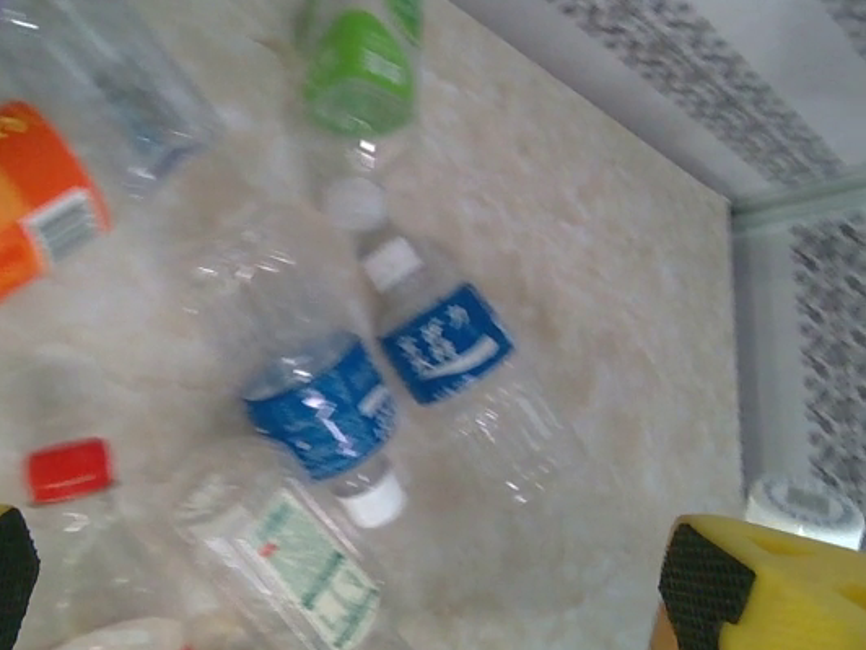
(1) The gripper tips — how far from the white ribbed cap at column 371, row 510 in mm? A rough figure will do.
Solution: 225 millimeters
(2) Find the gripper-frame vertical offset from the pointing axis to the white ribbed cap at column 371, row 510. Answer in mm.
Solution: 151 millimeters down
